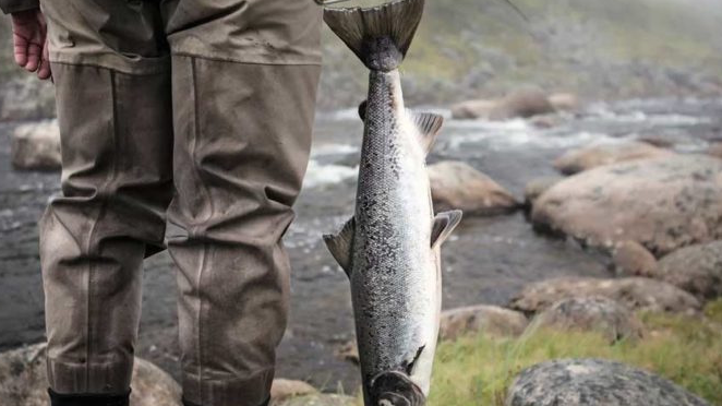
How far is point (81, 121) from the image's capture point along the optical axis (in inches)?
81.3

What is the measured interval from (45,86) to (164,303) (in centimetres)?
1706

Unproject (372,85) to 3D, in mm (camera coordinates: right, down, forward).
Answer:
(37, -351, 2167)

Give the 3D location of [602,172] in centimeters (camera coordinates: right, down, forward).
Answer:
(401, -50, 1158)

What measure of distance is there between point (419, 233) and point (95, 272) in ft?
2.95

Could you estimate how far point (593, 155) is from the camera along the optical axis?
1548 centimetres

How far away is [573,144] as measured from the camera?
63.3ft

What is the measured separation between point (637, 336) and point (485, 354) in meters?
1.54

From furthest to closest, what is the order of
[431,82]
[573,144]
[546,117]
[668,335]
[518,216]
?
[431,82], [546,117], [573,144], [518,216], [668,335]

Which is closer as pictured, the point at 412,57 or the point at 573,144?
the point at 573,144

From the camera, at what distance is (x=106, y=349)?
207cm

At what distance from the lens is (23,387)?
5269 mm

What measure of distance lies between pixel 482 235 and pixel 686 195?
315cm

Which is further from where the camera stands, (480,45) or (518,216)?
(480,45)

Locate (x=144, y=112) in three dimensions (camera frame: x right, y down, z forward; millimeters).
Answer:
(-600, -251, 2091)

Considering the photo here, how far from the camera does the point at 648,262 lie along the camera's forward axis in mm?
9034

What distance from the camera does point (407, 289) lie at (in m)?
2.00

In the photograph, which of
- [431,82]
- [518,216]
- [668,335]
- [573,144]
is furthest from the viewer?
[431,82]

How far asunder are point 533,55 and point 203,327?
5659cm

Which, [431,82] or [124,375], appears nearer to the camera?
[124,375]

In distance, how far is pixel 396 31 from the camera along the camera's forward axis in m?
2.07

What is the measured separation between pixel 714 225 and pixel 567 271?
8.71ft

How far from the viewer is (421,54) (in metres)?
48.2
